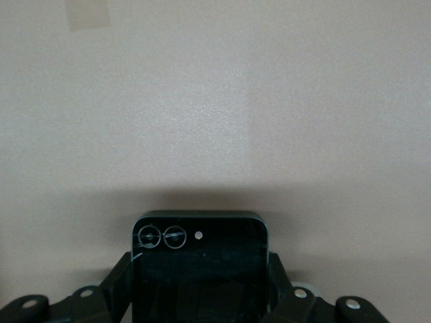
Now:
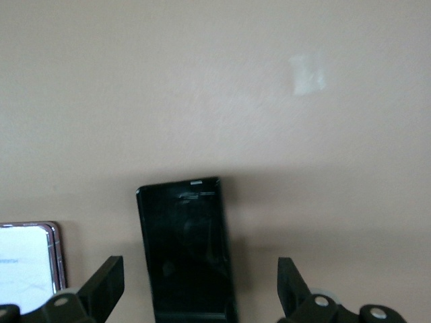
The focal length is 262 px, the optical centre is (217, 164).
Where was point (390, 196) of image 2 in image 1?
[204, 178]
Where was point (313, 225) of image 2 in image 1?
[96, 221]
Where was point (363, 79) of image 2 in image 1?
[160, 11]
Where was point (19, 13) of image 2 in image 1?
out of view
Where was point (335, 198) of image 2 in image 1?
[125, 181]
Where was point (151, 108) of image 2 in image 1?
out of view
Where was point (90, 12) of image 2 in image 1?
out of view
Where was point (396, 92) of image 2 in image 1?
[205, 31]
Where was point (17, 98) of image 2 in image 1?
out of view
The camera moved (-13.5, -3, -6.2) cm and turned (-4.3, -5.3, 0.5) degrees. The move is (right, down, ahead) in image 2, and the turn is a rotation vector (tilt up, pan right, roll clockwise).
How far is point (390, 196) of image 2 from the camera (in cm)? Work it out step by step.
In image 1: (204, 178)
Lens distortion: small
Without the rotation = (204, 178) rotated by (4.3, 5.3, -0.5) degrees = (228, 158)
Parallax in x = 228 - 390 = -162 px
Pixels from centre = 228 - 217 = 11 px
Depth = (focal length * move right - pixels from centre * move ahead) / parallax = (262 * (-13.5) - 11 * (-6.2)) / (-162) = (-3537 - (-68.2)) / (-162) = -3468.8 / (-162) = 21.4 cm
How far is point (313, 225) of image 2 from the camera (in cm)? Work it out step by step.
In image 1: (96, 221)
Lens distortion: small
Without the rotation = (96, 221) rotated by (4.3, 5.3, -0.5) degrees = (126, 200)
Parallax in x = 126 - 313 = -187 px
Pixels from centre = 126 - 217 = -91 px
Depth = (focal length * move right - pixels from centre * move ahead) / parallax = (262 * (-13.5) - (-91) * (-6.2)) / (-187) = (-3537 - 564.2) / (-187) = -4101.2 / (-187) = 21.9 cm
